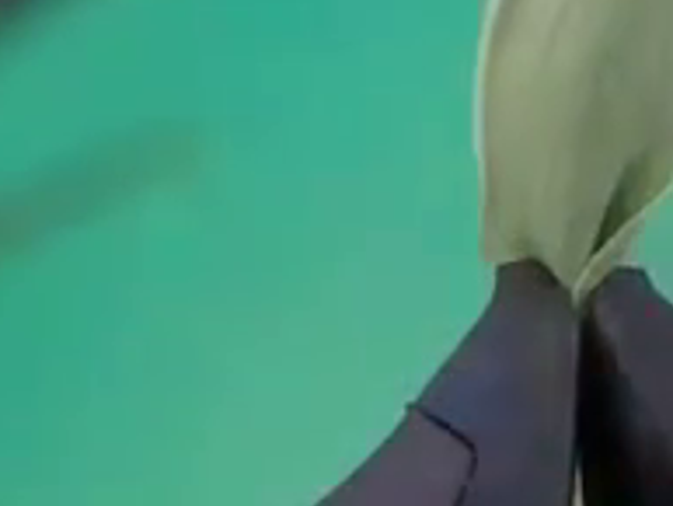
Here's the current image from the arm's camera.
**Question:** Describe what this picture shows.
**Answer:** A dark gripper at the lower right is at the end of a pale, dull green, thin-looking item, against a plain teal green background with a blurry dark streak on the left.

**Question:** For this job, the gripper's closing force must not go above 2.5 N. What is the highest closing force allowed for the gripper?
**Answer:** 2.5 N

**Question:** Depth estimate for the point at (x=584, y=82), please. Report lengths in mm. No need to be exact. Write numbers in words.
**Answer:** one hundred ten millimetres

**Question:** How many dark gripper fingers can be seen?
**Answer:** Two dark gripper fingers can be seen.

